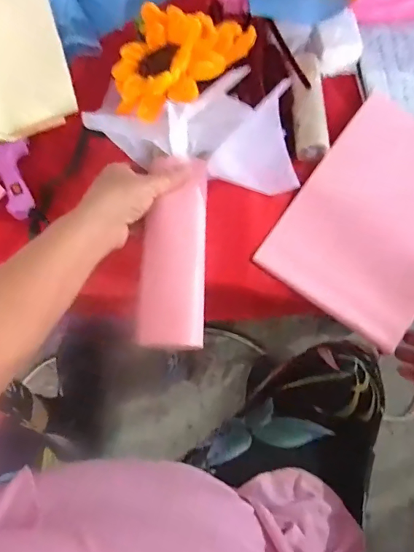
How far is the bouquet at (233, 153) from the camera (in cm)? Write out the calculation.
Edges: (125, 43), (199, 349)
Actual size ≈ 31.1 cm
Size in pixels = sqrt((199 - 125)^2 + (349 - 43)^2) = 315 px
Focal length ≈ 430 px
Depth = focal length * actual size / size in pixels = 430 * 31.1 / 315 = 42.5 cm
